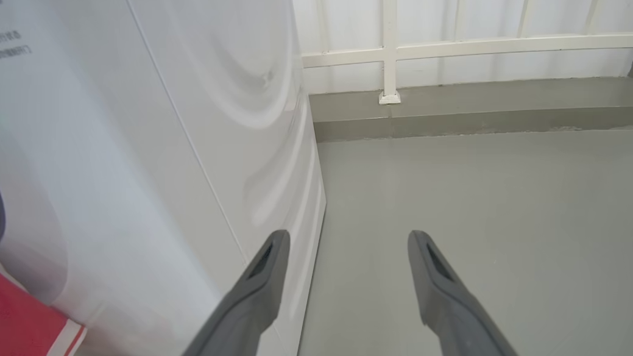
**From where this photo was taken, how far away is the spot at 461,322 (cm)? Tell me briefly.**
6.5 cm or so.

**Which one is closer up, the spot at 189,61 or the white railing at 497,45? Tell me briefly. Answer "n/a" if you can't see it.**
That would be the spot at 189,61.

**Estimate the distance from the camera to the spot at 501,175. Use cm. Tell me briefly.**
Looks like 70.7 cm.

